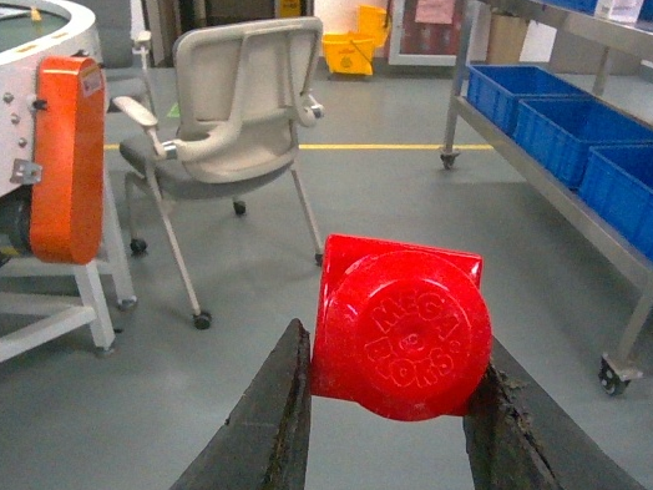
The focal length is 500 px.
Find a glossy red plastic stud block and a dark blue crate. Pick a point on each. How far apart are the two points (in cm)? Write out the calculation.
Glossy red plastic stud block: at (403, 323), depth ≈ 7.8 cm
Dark blue crate: at (556, 130), depth ≈ 162.6 cm
Offset in the image plane ≈ 78.7 cm
Depth offset = 162.6 - 7.8 = 154.8 cm
Total distance = √(offset in the image plane² + depth offset²) = √(78.7² + 154.8²) = 173.7 cm
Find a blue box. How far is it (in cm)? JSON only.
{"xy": [497, 86], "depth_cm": 200.7}
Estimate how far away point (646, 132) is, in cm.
168.4
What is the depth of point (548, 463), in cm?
6.5
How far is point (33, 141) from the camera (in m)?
1.024
